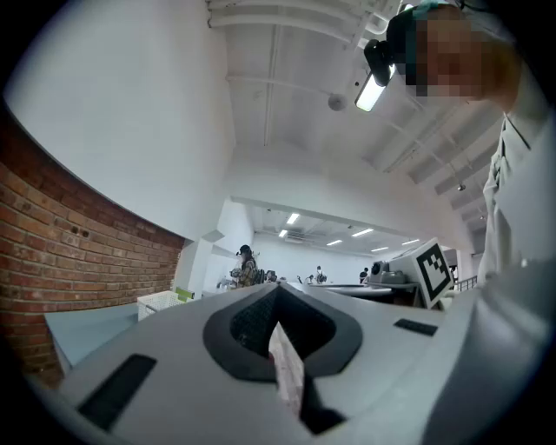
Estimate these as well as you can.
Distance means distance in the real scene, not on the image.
How far is it from point (303, 273) over to point (195, 251)? around 16.9 feet
How far is it from point (234, 231) over to point (245, 128)? around 7.1 feet
How far is it from point (270, 155) over to point (350, 274)? around 19.4 feet
Which has the lower depth value, point (223, 153) or point (303, 273)? point (223, 153)
I want to know how far point (350, 274) is from the camera. around 17.4 feet
What depth does the camera see point (234, 231) at? around 9.9 feet
